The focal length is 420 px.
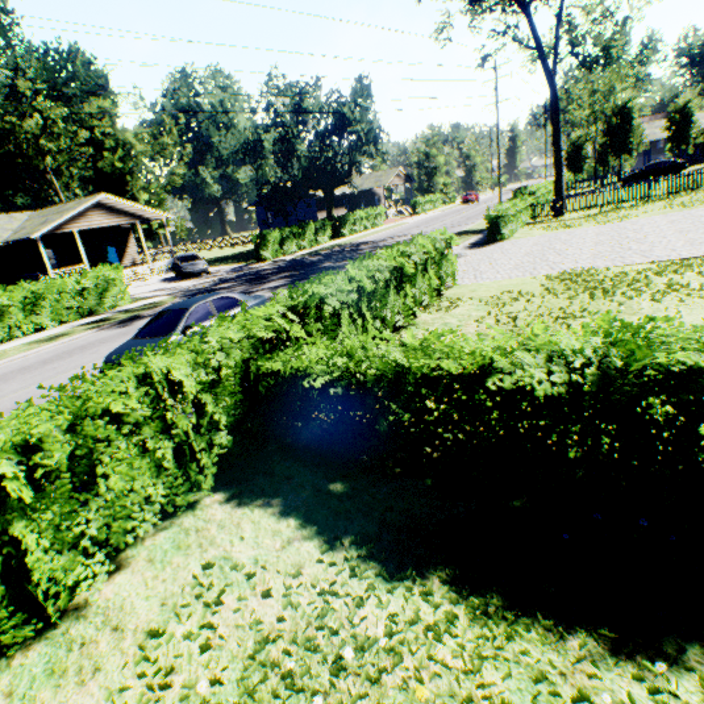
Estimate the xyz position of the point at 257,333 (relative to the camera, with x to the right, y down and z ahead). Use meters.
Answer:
(-1.43, -0.29, 6.29)

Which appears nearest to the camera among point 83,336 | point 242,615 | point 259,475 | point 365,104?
point 242,615

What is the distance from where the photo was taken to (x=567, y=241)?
725 inches

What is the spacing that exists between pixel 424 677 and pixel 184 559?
2862 millimetres

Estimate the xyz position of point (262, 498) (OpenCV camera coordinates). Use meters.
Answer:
(-1.20, 1.94, 5.65)

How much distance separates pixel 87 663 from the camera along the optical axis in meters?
3.81

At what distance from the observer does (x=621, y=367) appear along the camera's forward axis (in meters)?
4.05

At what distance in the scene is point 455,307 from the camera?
11.9m

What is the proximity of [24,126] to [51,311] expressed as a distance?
3316 centimetres

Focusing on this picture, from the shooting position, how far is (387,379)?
206 inches

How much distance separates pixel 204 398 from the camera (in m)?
5.65

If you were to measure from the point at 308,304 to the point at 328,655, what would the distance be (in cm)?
529

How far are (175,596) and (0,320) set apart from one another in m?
18.9

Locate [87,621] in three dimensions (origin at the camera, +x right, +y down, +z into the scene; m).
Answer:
(-2.65, 2.70, 4.22)

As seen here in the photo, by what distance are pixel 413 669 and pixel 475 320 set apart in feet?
26.5

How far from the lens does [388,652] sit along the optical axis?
11.6 ft

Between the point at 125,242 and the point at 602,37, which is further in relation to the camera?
the point at 125,242

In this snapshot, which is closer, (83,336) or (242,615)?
(242,615)

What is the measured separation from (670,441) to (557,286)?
26.8 ft

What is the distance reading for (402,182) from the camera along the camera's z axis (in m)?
63.1

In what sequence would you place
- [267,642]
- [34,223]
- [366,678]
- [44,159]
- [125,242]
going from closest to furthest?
[366,678] < [267,642] < [34,223] < [125,242] < [44,159]

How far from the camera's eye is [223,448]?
596cm

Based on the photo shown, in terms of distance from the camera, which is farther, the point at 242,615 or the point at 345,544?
the point at 345,544
